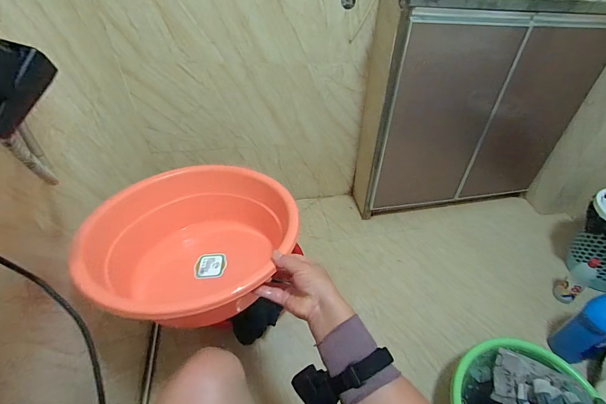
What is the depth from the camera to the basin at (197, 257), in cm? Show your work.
Edges: (71, 245), (295, 245)
Actual size across the line of sight: about 39.9 cm
Apparent size = 295 - 71 = 224 px
Focal length: about 320 px
Distance = focal length * actual size / apparent size = 320 * 39.9 / 224 = 57.0 cm
